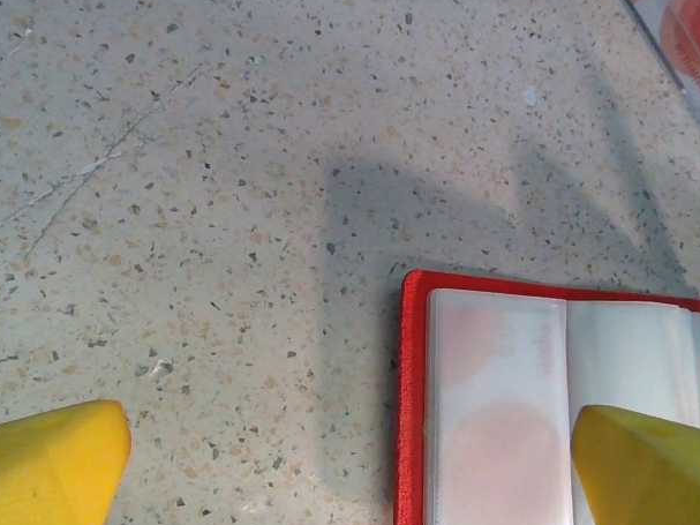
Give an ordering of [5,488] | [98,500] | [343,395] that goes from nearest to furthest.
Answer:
1. [5,488]
2. [98,500]
3. [343,395]

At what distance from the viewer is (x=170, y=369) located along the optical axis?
0.462 ft

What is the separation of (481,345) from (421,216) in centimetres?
5.3

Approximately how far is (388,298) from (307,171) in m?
0.055

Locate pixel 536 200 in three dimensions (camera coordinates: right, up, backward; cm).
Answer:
(8.0, 2.7, -19.2)

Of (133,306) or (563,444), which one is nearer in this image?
(133,306)

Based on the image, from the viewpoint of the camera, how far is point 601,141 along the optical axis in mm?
208

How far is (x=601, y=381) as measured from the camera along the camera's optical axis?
177 mm

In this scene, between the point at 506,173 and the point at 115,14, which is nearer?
the point at 115,14

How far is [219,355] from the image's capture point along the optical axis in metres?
0.146

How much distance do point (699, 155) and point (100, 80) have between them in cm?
27.0

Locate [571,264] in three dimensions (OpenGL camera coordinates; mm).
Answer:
(94, -1, -192)

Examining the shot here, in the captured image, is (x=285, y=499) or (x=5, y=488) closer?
(x=5, y=488)

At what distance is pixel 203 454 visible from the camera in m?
0.140

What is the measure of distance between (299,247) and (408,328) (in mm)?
47

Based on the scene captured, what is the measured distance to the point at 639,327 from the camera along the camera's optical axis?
0.614 ft

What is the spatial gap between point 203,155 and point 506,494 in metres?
0.158

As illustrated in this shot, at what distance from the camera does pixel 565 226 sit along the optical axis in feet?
0.638

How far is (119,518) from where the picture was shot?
0.427 ft

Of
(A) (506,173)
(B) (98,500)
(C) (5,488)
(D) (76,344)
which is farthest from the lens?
(A) (506,173)

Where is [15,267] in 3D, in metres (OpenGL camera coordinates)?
(-0.101, -0.001, -0.133)

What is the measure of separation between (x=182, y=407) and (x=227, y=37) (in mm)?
131

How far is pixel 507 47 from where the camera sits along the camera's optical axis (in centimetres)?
20.1
